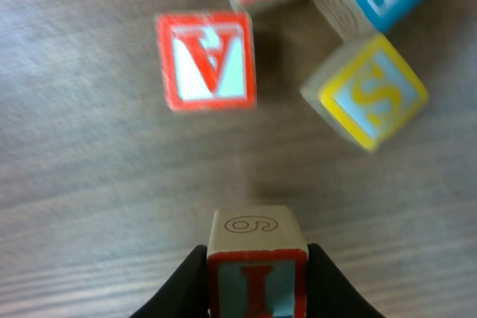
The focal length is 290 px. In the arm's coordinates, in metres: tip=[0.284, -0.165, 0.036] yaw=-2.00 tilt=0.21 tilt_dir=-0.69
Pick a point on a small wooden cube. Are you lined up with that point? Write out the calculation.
Small wooden cube: at (366, 92)
Spot straight below the gripper: (254, 261)
Gap right in the image ~ 0.039 m
Gap up in the image ~ 0.054 m
Image right, in the arm's axes = (cos(yaw), sin(yaw)) = (cos(-2.00), sin(-2.00)) = (-0.416, -0.909)
Image up, in the arm's axes = (-sin(yaw), cos(yaw)) = (0.909, -0.416)
Move = gap right * image right + gap up * image up = 0.039 * (-0.416, -0.909) + 0.054 * (0.909, -0.416) = (0.033, -0.058) m
New position = tip + move = (0.284, -0.165) + (0.033, -0.058) = (0.317, -0.223) m
Distance to move = sqrt(0.033**2 + (-0.058)**2) = 0.067 m
Lined up (within 0.02 m)? 0.067 >= 0.02, so no
